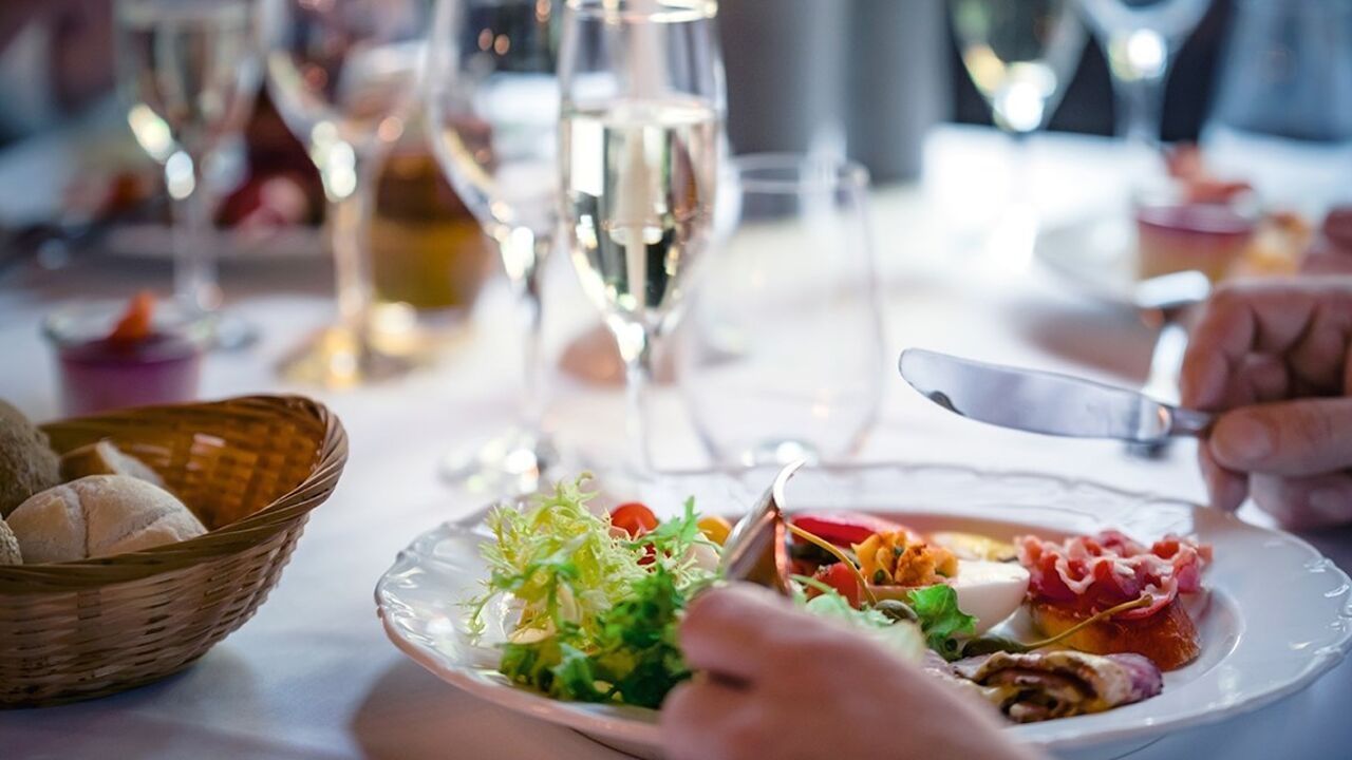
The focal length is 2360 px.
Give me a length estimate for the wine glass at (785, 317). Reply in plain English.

About 4.5 inches, I think.

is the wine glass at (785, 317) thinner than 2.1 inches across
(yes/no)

No.

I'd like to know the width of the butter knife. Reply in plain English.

My estimate is 0.8 inches.

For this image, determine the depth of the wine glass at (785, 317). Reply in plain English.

About 33.9 inches from the camera.

